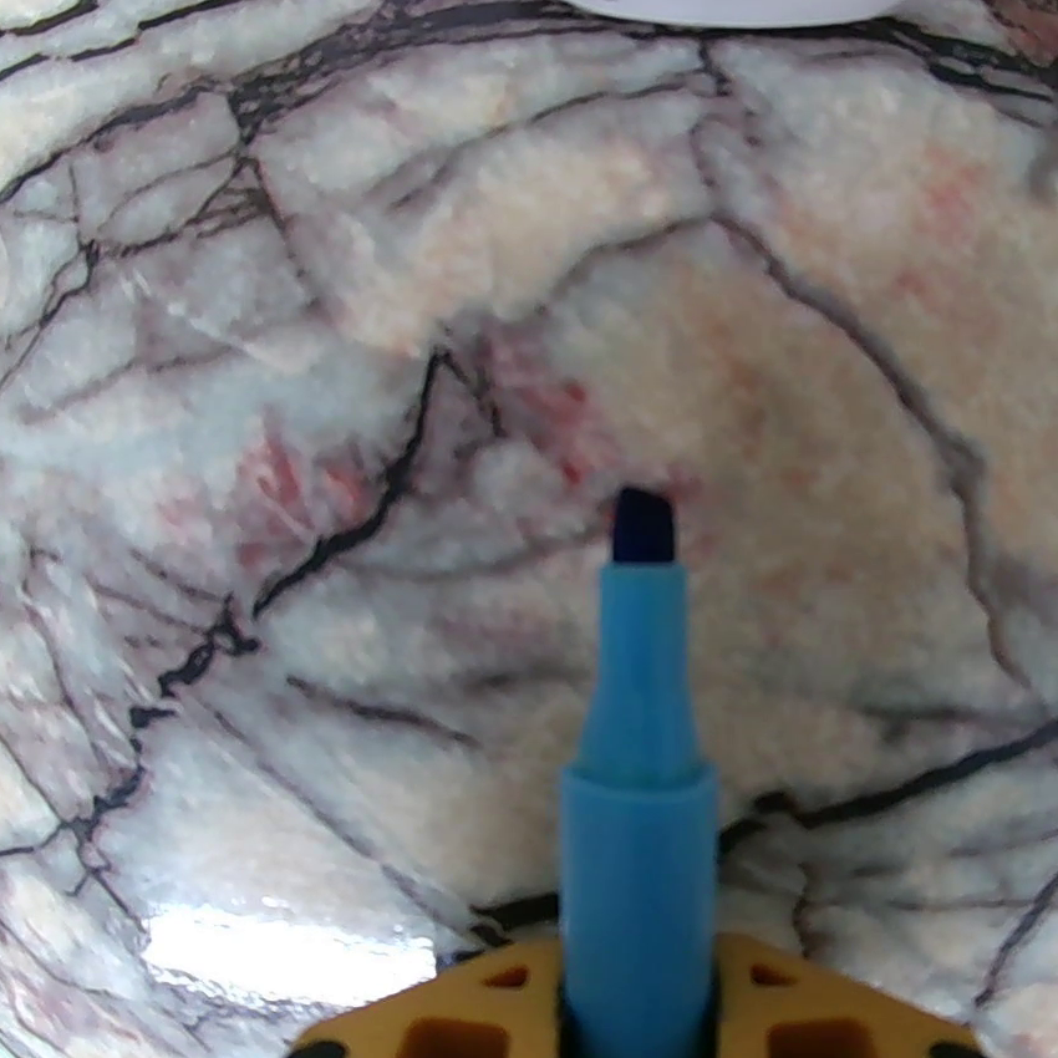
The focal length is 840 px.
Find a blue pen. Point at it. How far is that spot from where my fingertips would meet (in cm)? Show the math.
Where the fingertips would meet: pixel (662, 908), depth ≈ 9.0 cm
Blue pen: pixel (641, 784), depth ≈ 6.7 cm
Ahead = object depth - fingertip depth = 6.7 - 9.0 = -2.3 cm
Right of the fingertips ≈ -0.2 cm
Down from the fingertips ≈ -2.5 cm
Straight-line distance = sqrt(ahead^2 + right^2 + down^2) = sqrt((-2.3)^2 + (-0.2)^2 + (-2.5)^2) = 3.4 cm
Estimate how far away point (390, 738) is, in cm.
9.2
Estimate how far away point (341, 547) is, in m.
0.091
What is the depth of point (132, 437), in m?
0.090
